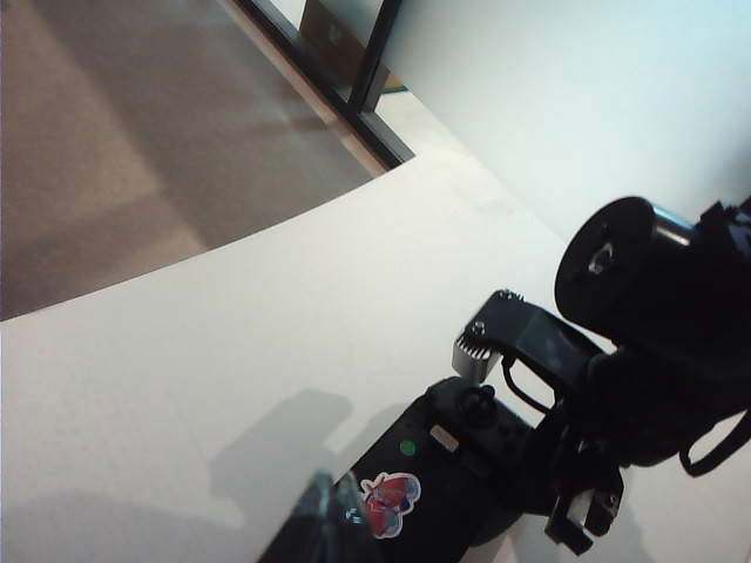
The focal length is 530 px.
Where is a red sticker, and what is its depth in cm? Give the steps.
Location: (390, 501)
Endpoints: (390, 474), (390, 537)
Span in pixels = 537 - 474 = 63 px
Real span: about 3.6 cm
Distance = focal length * real span / span in pixels = 530 * 3.6 / 63 = 30.3 cm
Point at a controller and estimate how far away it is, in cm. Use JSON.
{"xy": [435, 492], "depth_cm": 33.0}
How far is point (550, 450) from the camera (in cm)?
33.3
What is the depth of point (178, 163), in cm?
148.4
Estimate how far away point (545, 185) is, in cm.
129.3
